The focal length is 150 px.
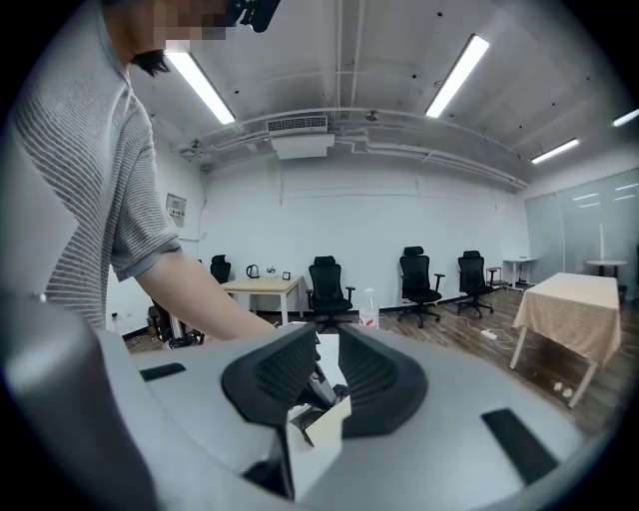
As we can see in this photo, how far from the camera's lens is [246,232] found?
2527mm

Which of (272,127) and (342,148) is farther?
(342,148)

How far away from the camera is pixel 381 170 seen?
2.476 m

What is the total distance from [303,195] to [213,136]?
1.945 metres

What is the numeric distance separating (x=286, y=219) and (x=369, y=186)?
5.177 ft

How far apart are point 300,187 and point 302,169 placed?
36.1 centimetres

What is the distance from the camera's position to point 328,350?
19.53 inches

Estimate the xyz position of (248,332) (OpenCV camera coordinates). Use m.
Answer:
(-0.122, 0.134, 0.208)

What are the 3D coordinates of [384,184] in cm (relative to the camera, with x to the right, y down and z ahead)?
(109.2, -117.5, 246.7)

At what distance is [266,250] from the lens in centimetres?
250.4

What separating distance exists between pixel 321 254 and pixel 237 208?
5.961 ft

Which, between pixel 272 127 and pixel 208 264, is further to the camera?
pixel 208 264

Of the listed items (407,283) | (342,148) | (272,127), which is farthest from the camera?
(342,148)

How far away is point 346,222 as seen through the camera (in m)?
2.475

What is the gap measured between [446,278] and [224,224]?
14.394 ft

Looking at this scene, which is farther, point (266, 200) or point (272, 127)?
point (266, 200)

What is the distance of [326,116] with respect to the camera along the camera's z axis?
1.623 meters

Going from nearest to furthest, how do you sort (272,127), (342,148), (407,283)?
(272,127), (407,283), (342,148)

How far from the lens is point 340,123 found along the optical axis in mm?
1964

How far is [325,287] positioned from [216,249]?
2.203 meters

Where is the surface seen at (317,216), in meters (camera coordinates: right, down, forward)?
(-0.118, -0.566, 2.496)

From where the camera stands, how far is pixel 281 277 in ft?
7.497

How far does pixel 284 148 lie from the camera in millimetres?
2072
